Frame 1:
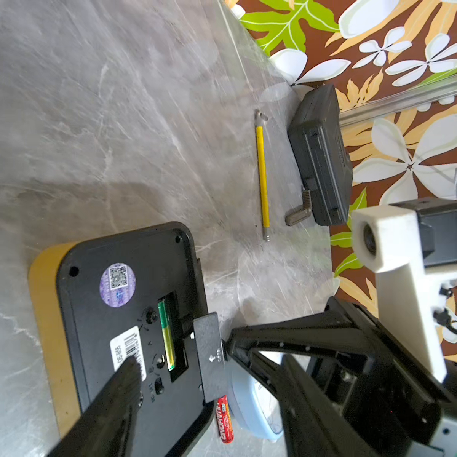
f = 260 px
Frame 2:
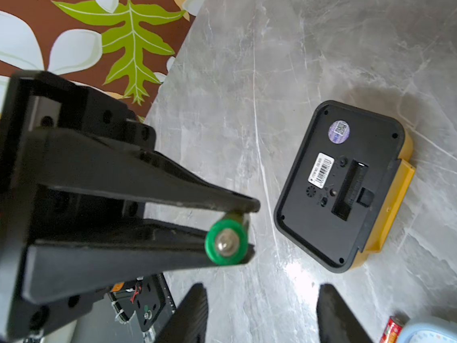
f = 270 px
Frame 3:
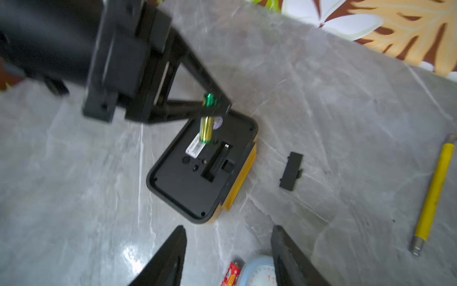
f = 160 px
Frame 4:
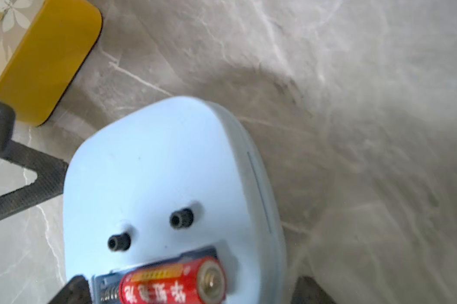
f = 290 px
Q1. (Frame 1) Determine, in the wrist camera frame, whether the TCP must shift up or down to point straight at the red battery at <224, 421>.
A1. Down

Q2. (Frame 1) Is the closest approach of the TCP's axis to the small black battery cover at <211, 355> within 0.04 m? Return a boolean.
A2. False

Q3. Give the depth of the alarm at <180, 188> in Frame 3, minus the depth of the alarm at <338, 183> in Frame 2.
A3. -0.075 m

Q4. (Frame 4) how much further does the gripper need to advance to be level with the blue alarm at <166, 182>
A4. 0.029 m

